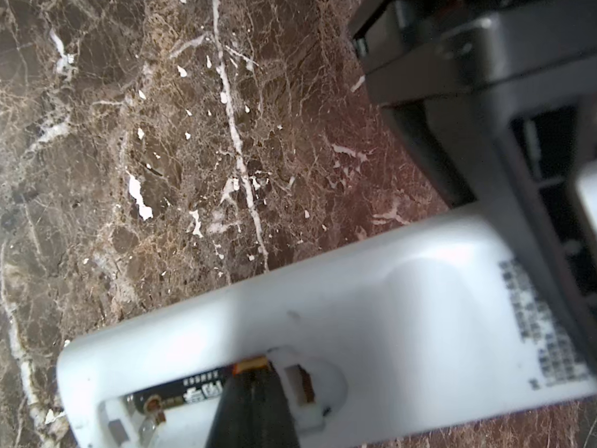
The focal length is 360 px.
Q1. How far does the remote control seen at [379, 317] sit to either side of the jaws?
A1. 3.2 cm right

